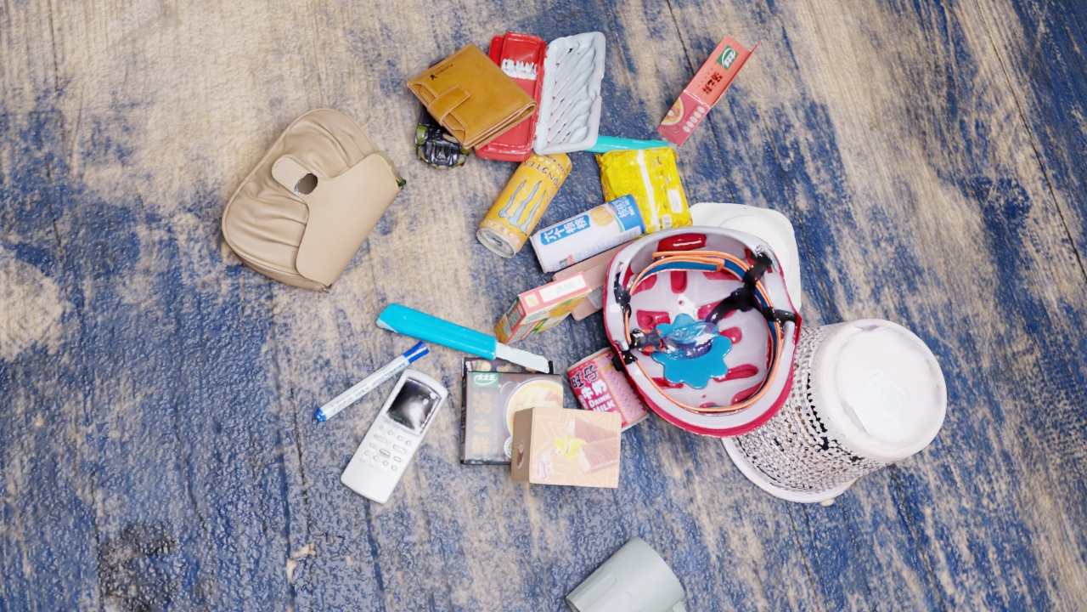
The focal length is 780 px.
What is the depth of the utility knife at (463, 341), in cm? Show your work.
Opposite edges: (380, 313), (549, 363)
Real size across the line of sight ≈ 20.3 cm
Apparent size = √((549 − 380)² + (363 − 313)²) = 176 px
Depth = focal length × real size / apparent size = 780 × 20.3 / 176 = 90.0 cm
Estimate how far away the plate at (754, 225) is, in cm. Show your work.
Opposite edges: (690, 209), (801, 302)
Real size across the line of sight ≈ 19.0 cm
Apparent size = √((801 − 690)² + (302 − 209)²) = 145 px
Depth = focal length × real size / apparent size = 780 × 19.0 / 145 = 102.2 cm
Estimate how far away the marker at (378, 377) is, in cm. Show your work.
Opposite edges: (316, 419), (426, 345)
Real size across the line of sight ≈ 15.1 cm
Apparent size = √((426 − 316)² + (419 − 345)²) = 133 px
Depth = focal length × real size / apparent size = 780 × 15.1 / 133 = 88.6 cm
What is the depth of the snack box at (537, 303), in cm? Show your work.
Opposite edges: (494, 327), (591, 288)
Real size across the line of sight ≈ 11.8 cm
Apparent size = √((591 − 494)² + (327 − 288)²) = 105 px
Depth = focal length × real size / apparent size = 780 × 11.8 / 105 = 87.7 cm
